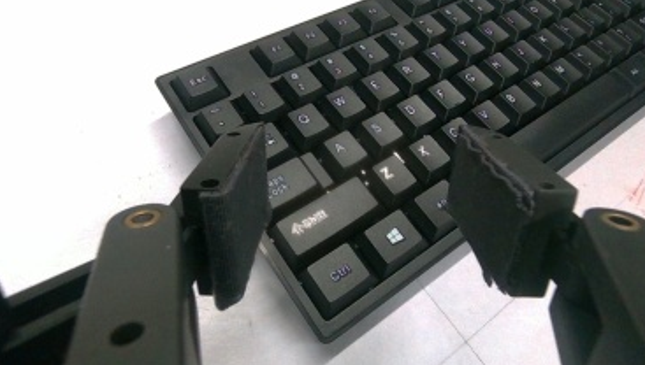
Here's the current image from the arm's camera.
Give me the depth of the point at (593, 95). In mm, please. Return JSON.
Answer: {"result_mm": 180}
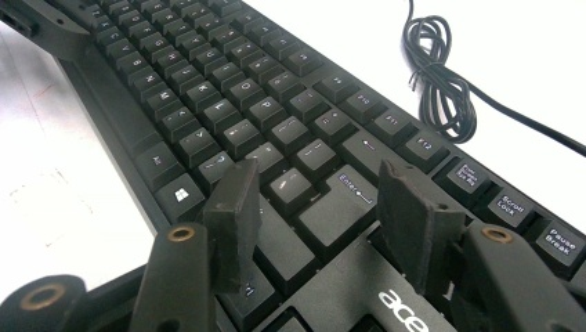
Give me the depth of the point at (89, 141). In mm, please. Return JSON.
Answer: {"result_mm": 170}
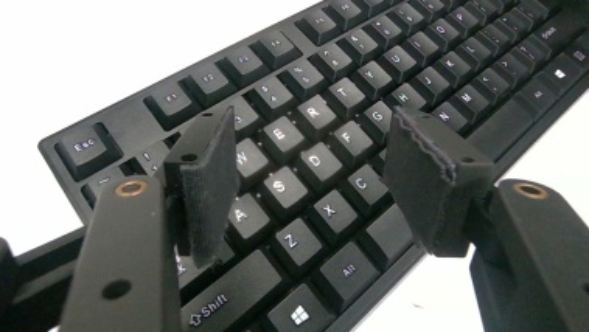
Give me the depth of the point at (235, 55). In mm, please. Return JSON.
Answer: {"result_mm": 155}
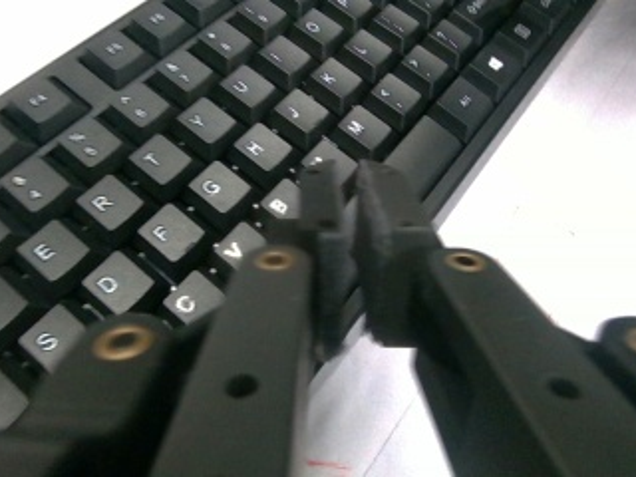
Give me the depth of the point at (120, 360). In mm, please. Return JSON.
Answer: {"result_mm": 57}
